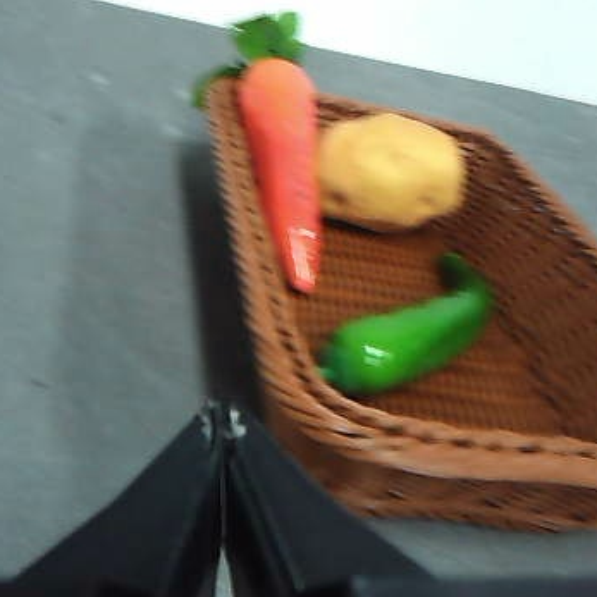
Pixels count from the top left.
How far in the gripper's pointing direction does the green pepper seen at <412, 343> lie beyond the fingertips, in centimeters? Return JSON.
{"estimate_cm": 17.0}
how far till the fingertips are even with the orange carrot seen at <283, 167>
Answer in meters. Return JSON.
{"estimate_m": 0.270}
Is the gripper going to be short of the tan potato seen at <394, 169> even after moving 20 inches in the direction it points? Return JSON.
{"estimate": false}
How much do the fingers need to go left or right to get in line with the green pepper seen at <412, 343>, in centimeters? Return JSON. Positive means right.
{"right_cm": 7.6}
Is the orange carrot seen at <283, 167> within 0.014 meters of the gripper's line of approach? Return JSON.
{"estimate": false}
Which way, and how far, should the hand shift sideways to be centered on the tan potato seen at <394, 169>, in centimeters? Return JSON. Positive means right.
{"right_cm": 9.1}
